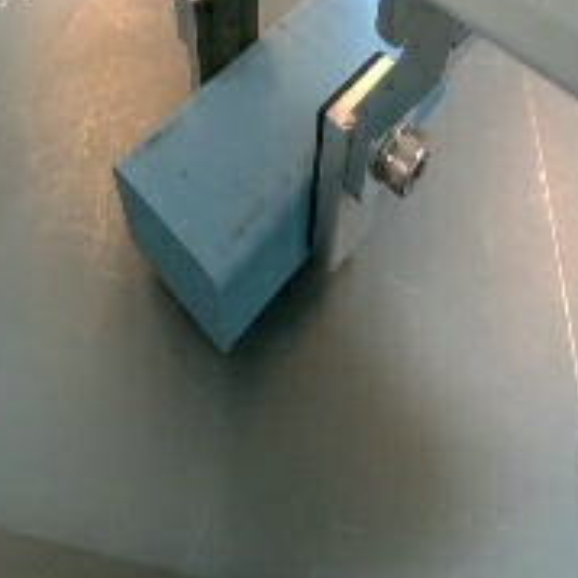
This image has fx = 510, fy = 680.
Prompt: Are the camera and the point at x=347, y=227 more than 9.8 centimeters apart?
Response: Yes.

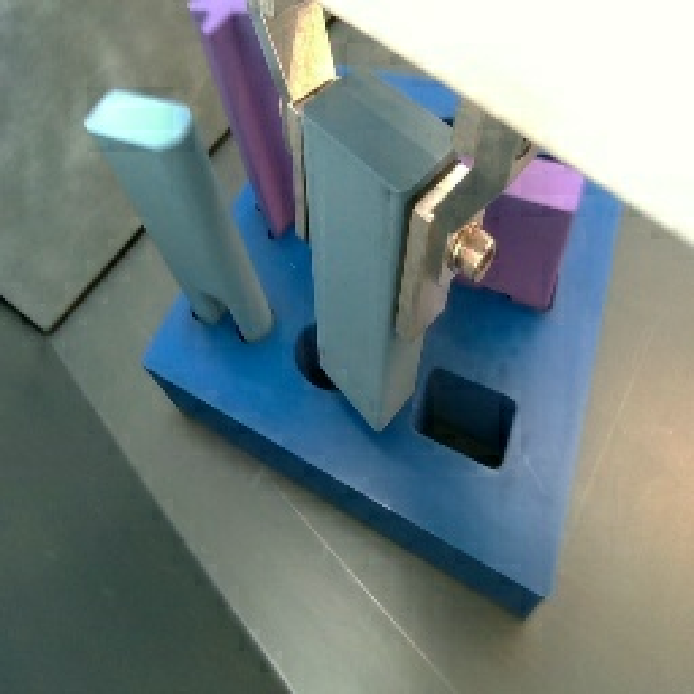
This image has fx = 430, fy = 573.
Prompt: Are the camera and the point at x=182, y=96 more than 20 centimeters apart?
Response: Yes.

